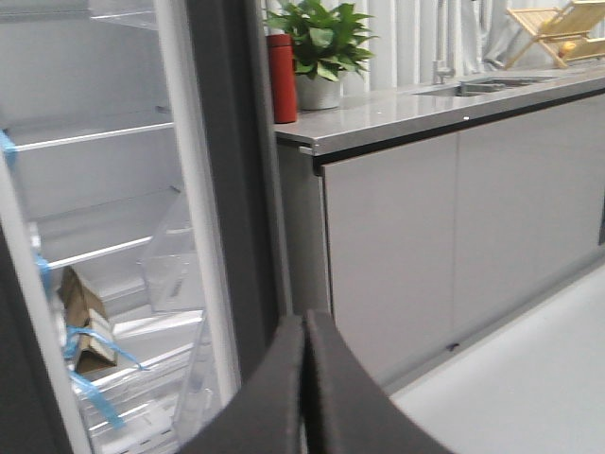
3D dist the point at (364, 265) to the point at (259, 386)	1.20 m.
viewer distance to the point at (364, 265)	1.27 m.
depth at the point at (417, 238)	1.37 m.
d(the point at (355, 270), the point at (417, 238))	0.24 m.
